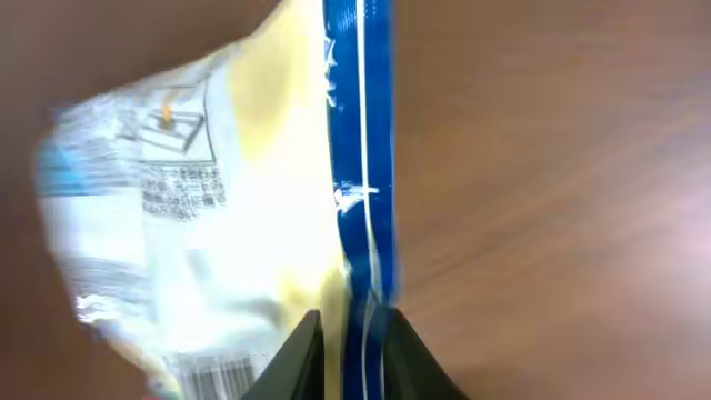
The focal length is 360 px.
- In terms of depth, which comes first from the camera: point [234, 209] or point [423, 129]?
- Point [423, 129]
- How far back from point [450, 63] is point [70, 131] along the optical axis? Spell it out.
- Seven centimetres
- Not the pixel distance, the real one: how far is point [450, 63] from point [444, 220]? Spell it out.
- Seven centimetres
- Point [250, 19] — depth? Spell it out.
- Nineteen centimetres
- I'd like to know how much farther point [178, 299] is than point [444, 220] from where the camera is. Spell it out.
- Five centimetres
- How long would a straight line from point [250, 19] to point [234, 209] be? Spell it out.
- Ten centimetres
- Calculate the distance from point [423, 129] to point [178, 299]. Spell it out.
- Eighteen centimetres
